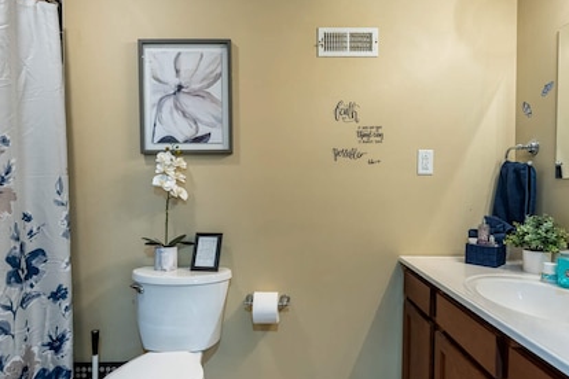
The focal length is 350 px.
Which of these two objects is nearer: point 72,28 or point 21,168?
point 21,168

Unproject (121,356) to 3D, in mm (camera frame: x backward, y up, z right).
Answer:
(-1733, -823, -795)

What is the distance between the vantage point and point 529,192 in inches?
60.8

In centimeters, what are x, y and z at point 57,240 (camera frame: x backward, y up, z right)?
(-155, -23, -98)

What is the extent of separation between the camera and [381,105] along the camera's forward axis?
1714mm

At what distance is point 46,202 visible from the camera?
154 centimetres

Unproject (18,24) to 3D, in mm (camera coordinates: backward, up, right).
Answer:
(-1468, 666, -1067)

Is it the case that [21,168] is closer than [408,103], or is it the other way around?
[21,168]

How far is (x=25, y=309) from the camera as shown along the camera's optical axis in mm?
1456

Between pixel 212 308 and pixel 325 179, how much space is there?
0.80 metres

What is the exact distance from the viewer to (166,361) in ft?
4.58

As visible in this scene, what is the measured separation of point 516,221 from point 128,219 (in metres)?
1.82

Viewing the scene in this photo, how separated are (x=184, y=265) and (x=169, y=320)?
27 cm

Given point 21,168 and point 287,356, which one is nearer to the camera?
point 21,168

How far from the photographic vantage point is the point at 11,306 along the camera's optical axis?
4.48 feet

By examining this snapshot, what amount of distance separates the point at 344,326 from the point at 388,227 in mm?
544

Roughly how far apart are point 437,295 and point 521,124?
3.24ft

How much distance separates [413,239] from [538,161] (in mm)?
666

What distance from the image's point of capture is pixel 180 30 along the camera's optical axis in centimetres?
171

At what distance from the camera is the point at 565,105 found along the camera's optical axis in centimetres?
141

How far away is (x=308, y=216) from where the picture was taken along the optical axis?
5.66ft
